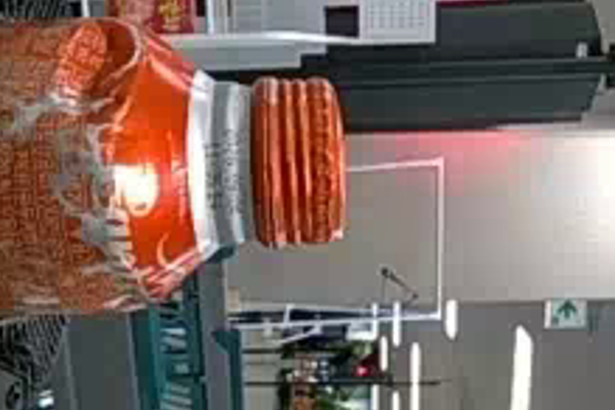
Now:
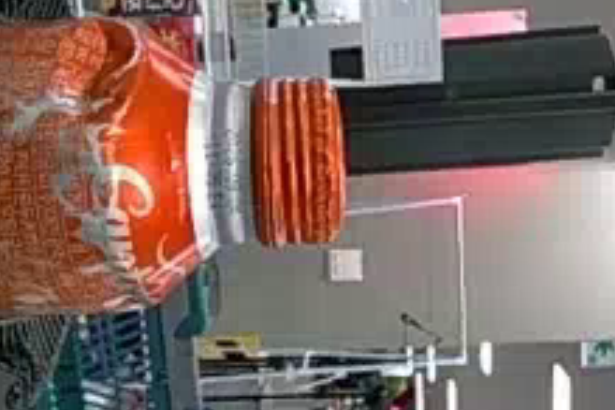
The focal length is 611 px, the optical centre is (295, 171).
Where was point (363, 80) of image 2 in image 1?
[358, 38]
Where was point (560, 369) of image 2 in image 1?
[523, 332]
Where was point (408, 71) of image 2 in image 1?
[402, 33]
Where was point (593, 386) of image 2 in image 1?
[555, 348]
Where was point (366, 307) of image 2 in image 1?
[346, 262]
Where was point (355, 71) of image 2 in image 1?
[349, 29]
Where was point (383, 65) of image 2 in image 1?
[378, 27]
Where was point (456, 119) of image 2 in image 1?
[446, 79]
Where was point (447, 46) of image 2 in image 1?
[441, 9]
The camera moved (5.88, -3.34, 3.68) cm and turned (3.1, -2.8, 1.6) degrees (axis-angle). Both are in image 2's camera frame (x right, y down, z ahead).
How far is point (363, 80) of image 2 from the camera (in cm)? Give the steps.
Match in image 1: (358, 38)
Lens distortion: small
With the camera's turn undone = (358, 38) rotated by (-3.1, 2.8, -1.6) degrees = (384, 69)
Parallax in x = 384 - 363 = 21 px
Pixels from centre = 384 - 295 = 89 px
Depth = (focal length * move right - pixels from centre * move ahead) / parallax = (611 * 5.88 - 89 * 3.68) / 21 = (3592.68 - 327.52) / 21 = 3265.16 / 21 = 155.5 cm
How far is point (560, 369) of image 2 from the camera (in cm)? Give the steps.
Match in image 1: (523, 332)
Lens distortion: small
With the camera's turn undone = (523, 332) rotated by (-3.1, 2.8, -1.6) degrees = (567, 364)
Parallax in x = 567 - 560 = 7 px, too small to triangulate
Depth ~ 450.8 cm
